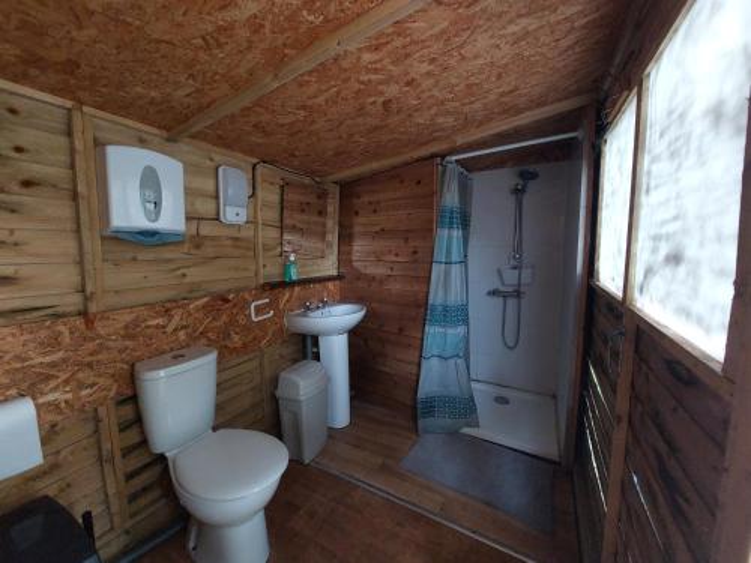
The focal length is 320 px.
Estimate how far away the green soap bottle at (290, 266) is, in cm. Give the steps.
Opposite edges: (290, 251), (291, 282)
Physical size ~ 21.9 cm
Size in the image = sqrt((291 - 290)**2 + (282 - 251)**2) = 31 px
Distance = focal length * physical size / size in the image = 320 * 21.9 / 31 = 226.1 cm
